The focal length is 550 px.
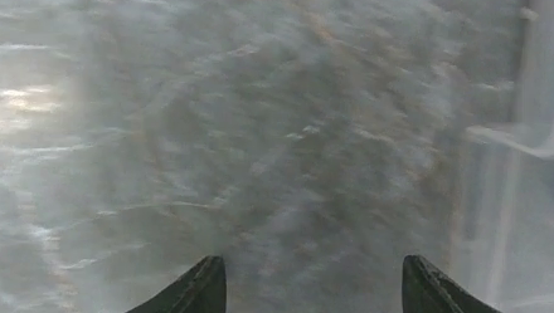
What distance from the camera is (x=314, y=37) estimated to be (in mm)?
138

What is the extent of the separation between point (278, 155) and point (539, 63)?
7.9 cm

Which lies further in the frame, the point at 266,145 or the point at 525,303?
the point at 525,303

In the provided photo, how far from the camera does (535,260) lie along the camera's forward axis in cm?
17.5

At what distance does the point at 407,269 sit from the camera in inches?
5.33

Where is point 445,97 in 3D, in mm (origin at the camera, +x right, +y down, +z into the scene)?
(47, -16, 150)

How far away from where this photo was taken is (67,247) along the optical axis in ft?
0.47

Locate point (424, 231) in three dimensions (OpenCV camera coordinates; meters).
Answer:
(0.046, 0.023, 0.163)

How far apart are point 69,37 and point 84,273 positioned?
61 millimetres

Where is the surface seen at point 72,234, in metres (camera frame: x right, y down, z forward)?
(-0.052, 0.020, 0.143)

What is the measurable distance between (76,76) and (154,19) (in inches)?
0.88

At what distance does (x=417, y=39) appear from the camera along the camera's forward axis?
0.14 metres

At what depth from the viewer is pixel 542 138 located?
0.523ft

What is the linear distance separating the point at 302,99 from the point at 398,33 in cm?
3.0

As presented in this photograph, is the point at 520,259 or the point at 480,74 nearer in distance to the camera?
the point at 480,74

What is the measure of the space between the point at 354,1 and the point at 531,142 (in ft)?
0.23

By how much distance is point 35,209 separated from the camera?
0.458ft

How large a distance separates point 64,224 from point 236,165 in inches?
1.81

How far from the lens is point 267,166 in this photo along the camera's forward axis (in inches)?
5.79

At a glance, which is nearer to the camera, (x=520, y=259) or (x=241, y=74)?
(x=241, y=74)

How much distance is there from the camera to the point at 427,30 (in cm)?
14.3
